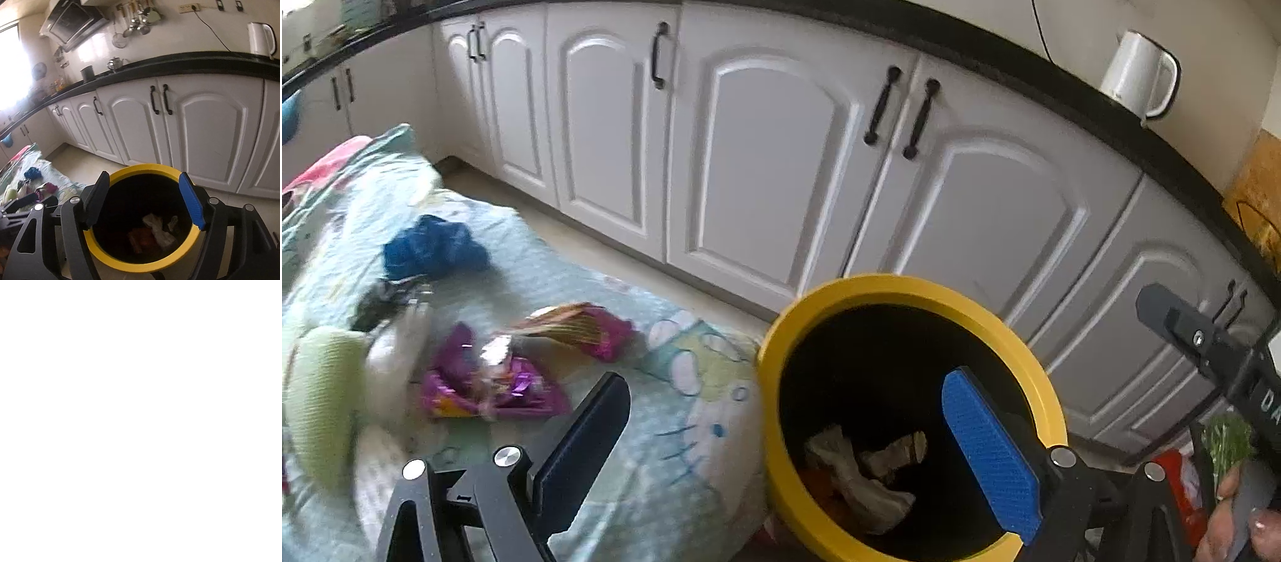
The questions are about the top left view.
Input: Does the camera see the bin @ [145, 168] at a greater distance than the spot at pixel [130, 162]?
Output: no
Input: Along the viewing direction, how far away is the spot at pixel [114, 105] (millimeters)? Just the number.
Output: 685
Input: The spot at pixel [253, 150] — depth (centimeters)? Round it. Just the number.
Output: 38
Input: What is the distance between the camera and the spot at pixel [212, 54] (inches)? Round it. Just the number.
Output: 26
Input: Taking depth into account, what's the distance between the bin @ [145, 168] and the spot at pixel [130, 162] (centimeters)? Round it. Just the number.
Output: 60
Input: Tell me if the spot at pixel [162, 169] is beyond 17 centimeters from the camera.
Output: yes
